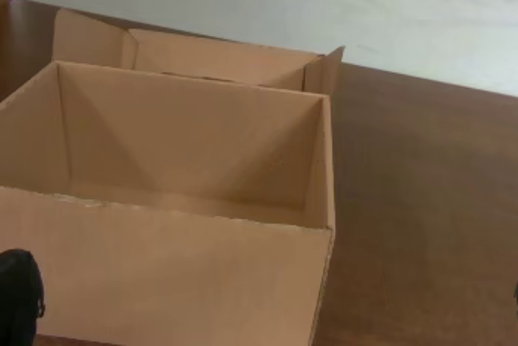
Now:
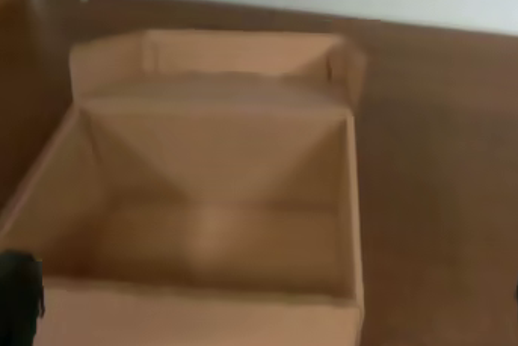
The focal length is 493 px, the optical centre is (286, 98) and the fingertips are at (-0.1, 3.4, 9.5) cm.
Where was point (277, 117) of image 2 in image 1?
[254, 92]
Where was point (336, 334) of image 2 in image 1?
[306, 259]
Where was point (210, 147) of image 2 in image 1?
[183, 120]
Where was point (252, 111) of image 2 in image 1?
[231, 84]
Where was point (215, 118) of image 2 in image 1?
[193, 88]
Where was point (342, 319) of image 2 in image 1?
[313, 240]
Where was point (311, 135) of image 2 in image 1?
[285, 118]
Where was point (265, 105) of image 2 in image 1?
[243, 84]
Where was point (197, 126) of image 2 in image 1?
[173, 94]
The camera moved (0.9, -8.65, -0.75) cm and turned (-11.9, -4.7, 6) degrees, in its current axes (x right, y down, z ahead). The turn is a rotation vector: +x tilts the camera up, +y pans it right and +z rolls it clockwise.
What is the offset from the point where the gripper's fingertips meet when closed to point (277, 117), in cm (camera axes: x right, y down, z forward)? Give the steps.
Same point in image 1: (254, 92)
Lens distortion: small
Corrected for the turn = (254, 92) rotated by (11.9, 4.7, -6) degrees = (288, -11)
Disparity in y = -11 - 117 = -128 px
Pixels from centre = -11 - 98 = -109 px
Depth = (focal length * move down - pixels from centre * move ahead) / disparity = (493 * (-8.65) - (-109) * (-0.75)) / (-128) = (-4264.45 - 81.75) / (-128) = -4346.2 / (-128) = 34.0 cm
Right of the camera = (x - centre x) * depth / focal length = (277 - 286) * 34.0 / 493 = -0.6 cm
Down from the camera = (y - centre y) * depth / focal length = (117 - 98) * 34.0 / 493 = 1.3 cm
From the fingertips = (right, down, depth) - fingertips = (-0.6, 1.3, 34.0) - (-0.1, 3.4, 9.5) = (-0.5, -2.1, 24.5) cm
Between the fingers? no
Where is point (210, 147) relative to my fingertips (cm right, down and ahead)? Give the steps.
Same point in image 1: (183, 120)
Lens distortion: small
Corrected for the turn = (183, 120) rotated by (11.9, 4.7, -6) degrees = (221, 26)
Disparity in y = 26 - 147 = -121 px
Pixels from centre = 26 - 98 = -72 px
Depth = (focal length * move down - pixels from centre * move ahead) / disparity = (493 * (-8.65) - (-72) * (-0.75)) / (-121) = (-4264.45 - 54) / (-121) = -4318.45 / (-121) = 35.7 cm
Right of the camera = (x - centre x) * depth / focal length = (210 - 286) * 35.7 / 493 = -5.5 cm
Down from the camera = (y - centre y) * depth / focal length = (147 - 98) * 35.7 / 493 = 3.5 cm
From the fingertips = (right, down, depth) - fingertips = (-5.5, 3.5, 35.7) - (-0.1, 3.4, 9.5) = (-5.4, 0.1, 26.2) cm
Between the fingers? no
